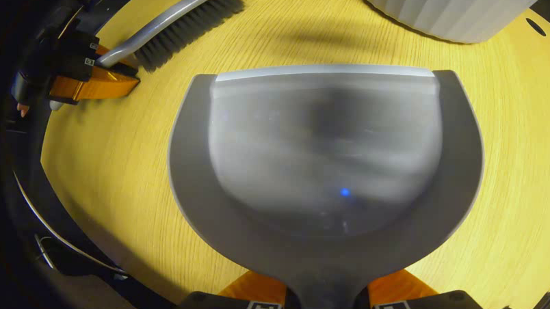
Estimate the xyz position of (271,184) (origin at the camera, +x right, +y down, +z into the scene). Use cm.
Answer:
(-0.3, 2.3, 15.1)

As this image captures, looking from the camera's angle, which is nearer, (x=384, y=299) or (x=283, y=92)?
(x=384, y=299)

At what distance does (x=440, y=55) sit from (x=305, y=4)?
15.3 cm

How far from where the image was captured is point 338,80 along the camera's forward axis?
5.68 inches

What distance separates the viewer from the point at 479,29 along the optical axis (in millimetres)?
97

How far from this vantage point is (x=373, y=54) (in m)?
0.158

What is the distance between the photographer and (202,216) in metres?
0.126

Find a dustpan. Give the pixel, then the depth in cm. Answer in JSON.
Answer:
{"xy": [323, 156], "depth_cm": 14.5}

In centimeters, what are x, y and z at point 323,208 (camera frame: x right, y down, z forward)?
(3.1, 4.1, 14.1)

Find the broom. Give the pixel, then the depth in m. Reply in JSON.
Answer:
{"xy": [176, 25], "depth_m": 0.180}

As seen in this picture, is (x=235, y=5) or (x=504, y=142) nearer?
(x=504, y=142)

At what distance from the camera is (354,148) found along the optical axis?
141 mm

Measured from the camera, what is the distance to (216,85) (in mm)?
168

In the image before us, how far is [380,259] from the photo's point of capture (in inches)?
3.83

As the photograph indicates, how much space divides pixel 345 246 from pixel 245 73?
0.516ft

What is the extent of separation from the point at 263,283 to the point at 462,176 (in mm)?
135

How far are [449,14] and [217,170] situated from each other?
239 mm

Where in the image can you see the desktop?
[522, 176]

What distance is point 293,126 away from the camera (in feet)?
0.500

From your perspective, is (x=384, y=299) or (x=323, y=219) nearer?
(x=384, y=299)
